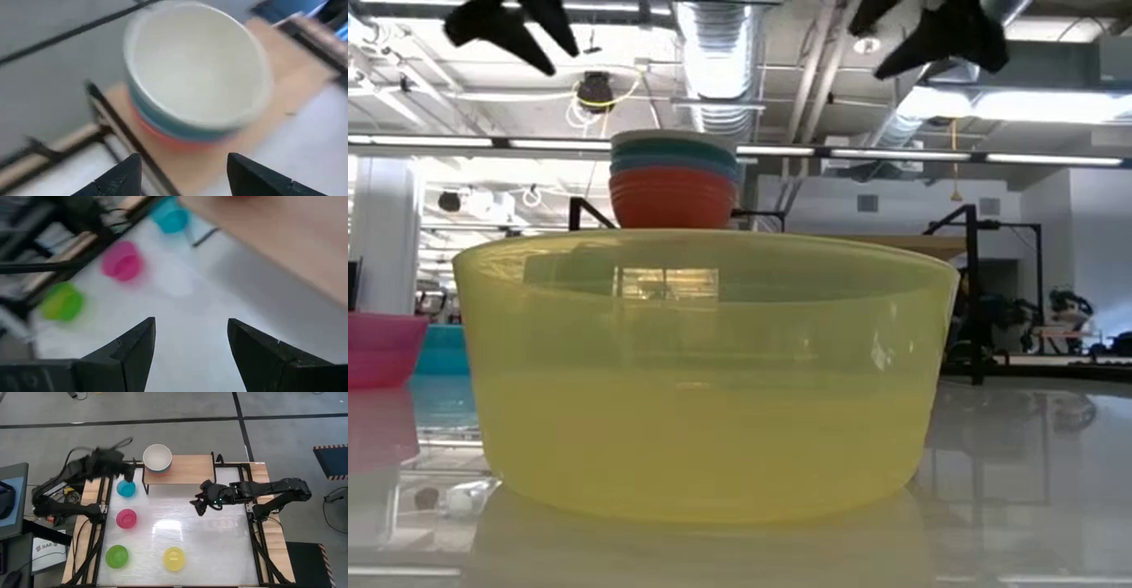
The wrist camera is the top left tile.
The left-right offset of the white bowl near (196, 63) with respect to the end effector is three centimetres right.
For pointing at the white bowl near (196, 63), the required shift in the wrist image is up.
The along-axis distance from the fingertips to the white bowl near (196, 63) works out to seventeen centimetres.
